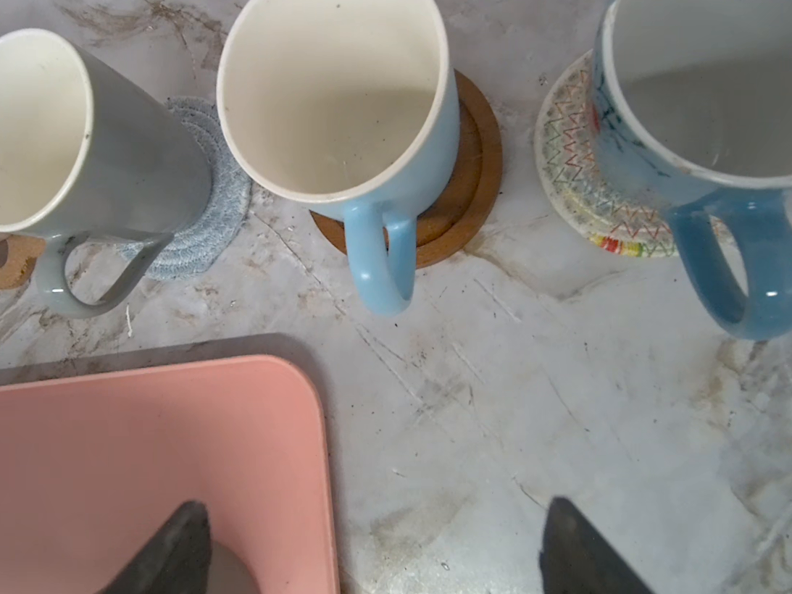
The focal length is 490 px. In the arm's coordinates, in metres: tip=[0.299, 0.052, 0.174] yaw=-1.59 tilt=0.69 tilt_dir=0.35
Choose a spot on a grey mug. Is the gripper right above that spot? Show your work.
Grey mug: at (127, 190)
Going straight down, the gripper lands at: (462, 410)
Gap right in the image ≈ -0.135 m
Gap up in the image ≈ 0.095 m
Image right, in the arm's axes = (cos(yaw), sin(yaw)) = (cos(-1.59), sin(-1.59)) = (-0.019, -1.000)
Image up, in the arm's axes = (-sin(yaw), cos(yaw)) = (1.000, -0.019)
Move = gap right * image right + gap up * image up = -0.135 * (-0.019, -1.000) + 0.095 * (1.000, -0.019) = (0.098, 0.133) m
Goal = tip + move = (0.299, 0.052) + (0.098, 0.133) = (0.397, 0.185) m
Distance to move = sqrt(0.098^2 + 0.133^2) = 0.165 m
Lined up (within 0.02 m)? 0.165 >= 0.02, so no
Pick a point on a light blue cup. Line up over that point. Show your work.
Light blue cup: at (774, 45)
Going straight down, the gripper lands at: (462, 410)
Gap right in the image ≈ 0.123 m
Gap up in the image ≈ 0.129 m
Image right, in the arm's axes = (cos(yaw), sin(yaw)) = (cos(-1.59), sin(-1.59)) = (-0.019, -1.000)
Image up, in the arm's axes = (-sin(yaw), cos(yaw)) = (1.000, -0.019)
Move = gap right * image right + gap up * image up = 0.123 * (-0.019, -1.000) + 0.129 * (1.000, -0.019) = (0.127, -0.125) m
Goal = tip + move = (0.299, 0.052) + (0.127, -0.125) = (0.426, -0.073) m
Distance to move = sqrt(0.127^2 + (-0.125)^2) = 0.178 m
Lined up before moving (within 0.02 m)? 0.178 >= 0.02, so no
